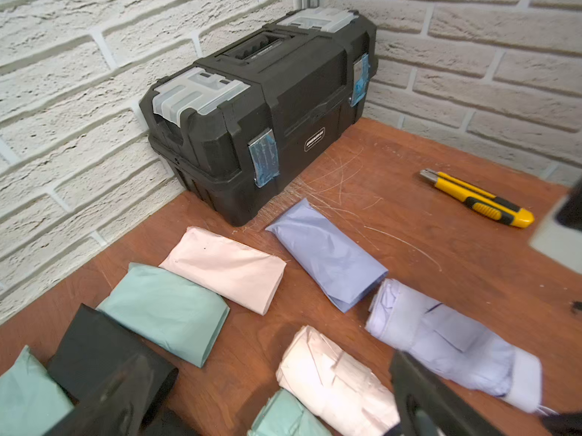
Looking at the picture, what's the actual width of the fabric at (343, 269)? -> about 75 mm
the depth at the fabric at (343, 269)? -> about 334 mm
From this vantage point, how far off is the black toolbox at (246, 114)? -> about 318 mm
what length is the fabric at (343, 269) -> about 166 mm
